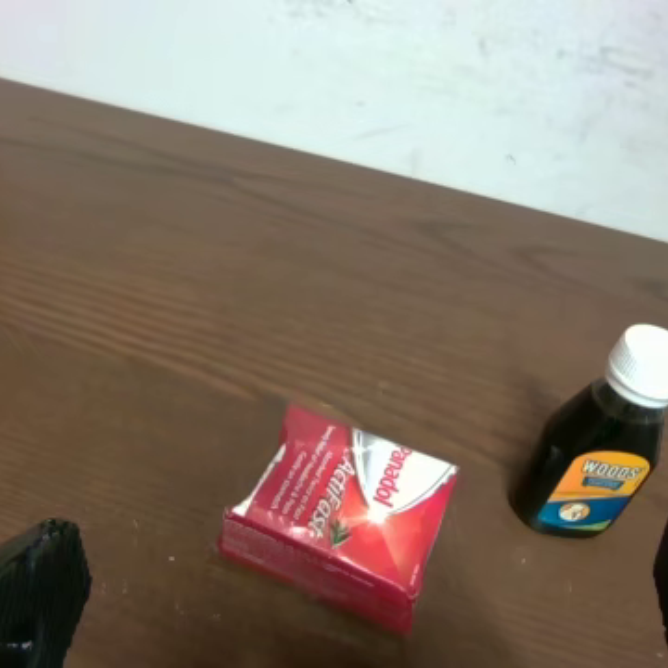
measured depth of the small dark bottle = 26 cm.
gripper opening for the red box = 8 cm.
the small dark bottle located at (603,446) to the red box located at (344,511) dist = 11 cm.
the red box depth estimate = 25 cm.
